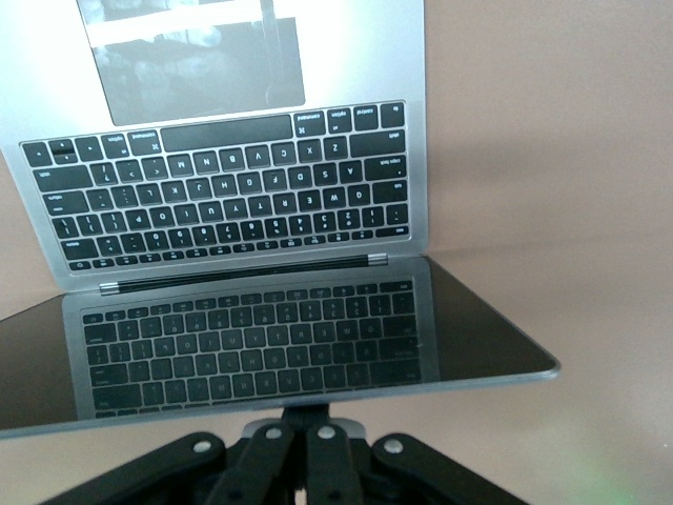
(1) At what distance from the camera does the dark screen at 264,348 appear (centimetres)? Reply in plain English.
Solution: Measured from the camera, the dark screen at 264,348 is 21.9 cm away.
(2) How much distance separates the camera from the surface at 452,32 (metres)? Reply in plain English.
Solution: In camera coordinates, the surface at 452,32 has a depth of 0.279 m.
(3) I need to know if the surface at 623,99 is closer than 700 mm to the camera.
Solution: Yep.
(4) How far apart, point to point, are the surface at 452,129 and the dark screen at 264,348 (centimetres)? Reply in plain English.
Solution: distance from the surface at 452,129 to the dark screen at 264,348 is roughly 20.8 cm
